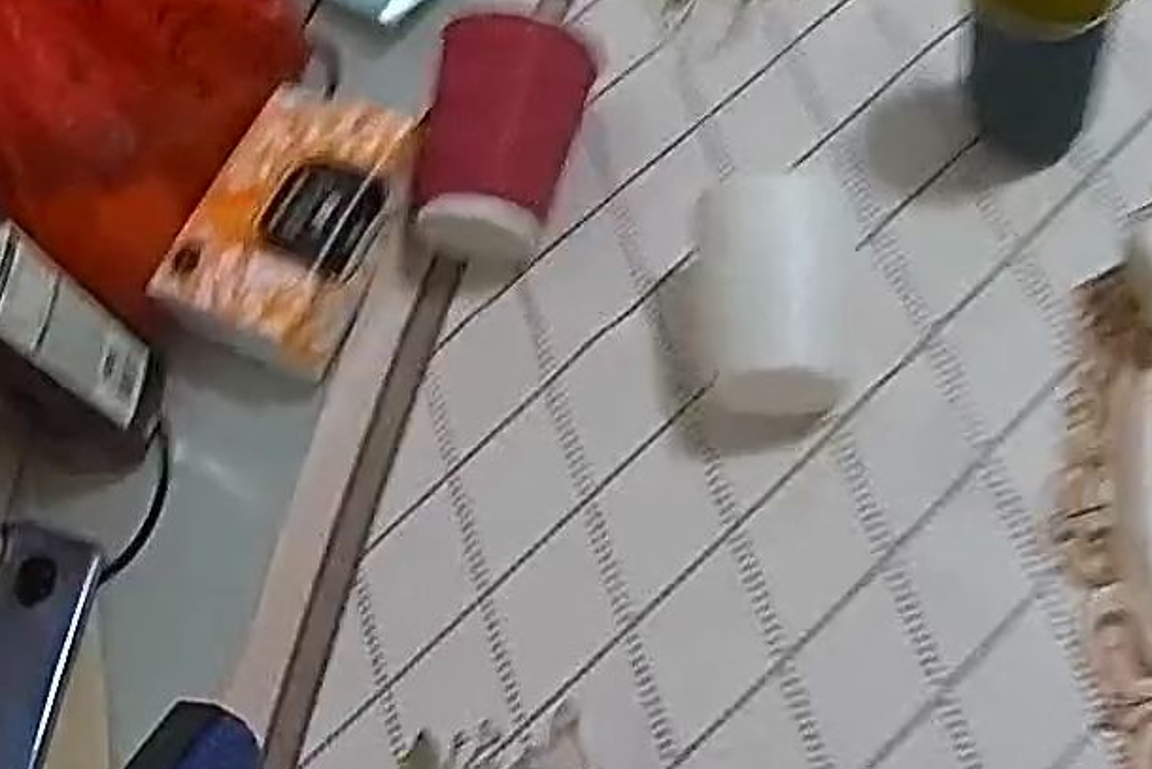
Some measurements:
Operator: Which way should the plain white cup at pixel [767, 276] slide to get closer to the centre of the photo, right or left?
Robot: Left.
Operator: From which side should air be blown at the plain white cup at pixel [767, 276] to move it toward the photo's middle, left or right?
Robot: Right.
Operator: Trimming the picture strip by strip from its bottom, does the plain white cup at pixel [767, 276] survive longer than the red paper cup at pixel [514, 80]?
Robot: No.
